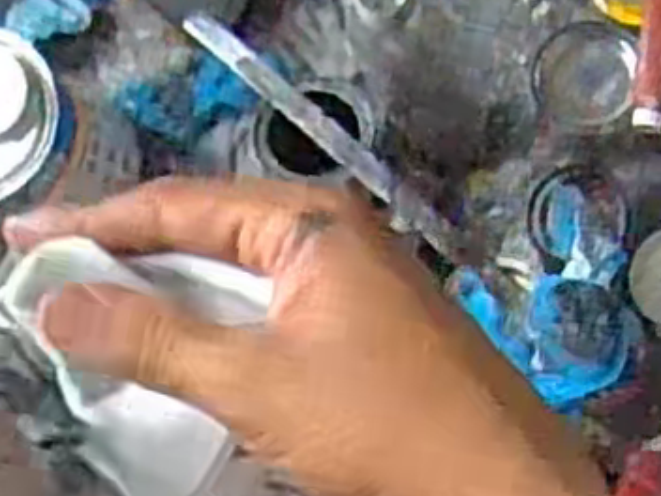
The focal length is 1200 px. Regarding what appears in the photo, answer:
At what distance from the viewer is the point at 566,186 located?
705 mm

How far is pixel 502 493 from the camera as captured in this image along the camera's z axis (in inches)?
11.36

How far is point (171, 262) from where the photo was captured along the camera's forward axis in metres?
0.355

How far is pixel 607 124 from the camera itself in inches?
28.51

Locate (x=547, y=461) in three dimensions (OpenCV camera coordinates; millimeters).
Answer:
(54, 53, 294)

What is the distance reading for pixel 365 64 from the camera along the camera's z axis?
32.93 inches

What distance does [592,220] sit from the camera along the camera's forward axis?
2.254ft

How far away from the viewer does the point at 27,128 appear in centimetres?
75.1

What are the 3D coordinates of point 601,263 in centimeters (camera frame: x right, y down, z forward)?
(15.6, 0.8, 67.7)

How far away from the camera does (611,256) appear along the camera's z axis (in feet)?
2.233

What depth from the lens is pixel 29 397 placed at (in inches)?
13.84
